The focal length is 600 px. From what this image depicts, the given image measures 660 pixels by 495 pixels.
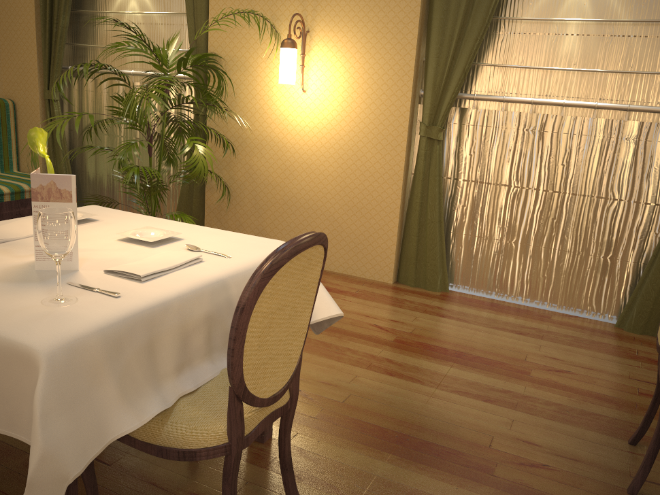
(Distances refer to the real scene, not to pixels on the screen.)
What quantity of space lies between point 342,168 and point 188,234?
7.33ft

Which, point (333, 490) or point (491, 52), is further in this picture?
point (491, 52)

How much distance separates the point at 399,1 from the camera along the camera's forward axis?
3890 millimetres

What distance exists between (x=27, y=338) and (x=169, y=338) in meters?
0.38

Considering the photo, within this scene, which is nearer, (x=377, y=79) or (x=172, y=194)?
(x=377, y=79)

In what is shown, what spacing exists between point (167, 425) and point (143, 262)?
0.50 m

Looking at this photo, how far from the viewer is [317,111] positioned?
4.29 meters

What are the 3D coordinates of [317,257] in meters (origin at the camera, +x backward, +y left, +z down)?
(-1.63, 0.03, 0.03)

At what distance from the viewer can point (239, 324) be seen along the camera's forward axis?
1372mm

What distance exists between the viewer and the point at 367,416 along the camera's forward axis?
2.52 metres

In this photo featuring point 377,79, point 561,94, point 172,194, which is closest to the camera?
point 561,94

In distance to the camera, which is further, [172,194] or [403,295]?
[172,194]

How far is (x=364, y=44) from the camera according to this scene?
13.3 ft

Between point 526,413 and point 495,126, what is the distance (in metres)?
2.03

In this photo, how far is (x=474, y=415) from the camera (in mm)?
2594

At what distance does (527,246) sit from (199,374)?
2908 mm

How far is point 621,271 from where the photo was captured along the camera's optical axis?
380 cm

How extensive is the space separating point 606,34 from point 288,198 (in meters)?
2.36

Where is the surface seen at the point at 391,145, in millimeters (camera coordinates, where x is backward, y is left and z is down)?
(-4104, -419, -697)

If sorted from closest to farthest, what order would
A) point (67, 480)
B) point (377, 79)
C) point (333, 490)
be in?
1. point (67, 480)
2. point (333, 490)
3. point (377, 79)

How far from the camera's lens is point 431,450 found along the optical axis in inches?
91.0

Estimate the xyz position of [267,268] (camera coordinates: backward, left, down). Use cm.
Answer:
(-137, 14, 5)

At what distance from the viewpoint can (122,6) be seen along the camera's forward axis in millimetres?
5137
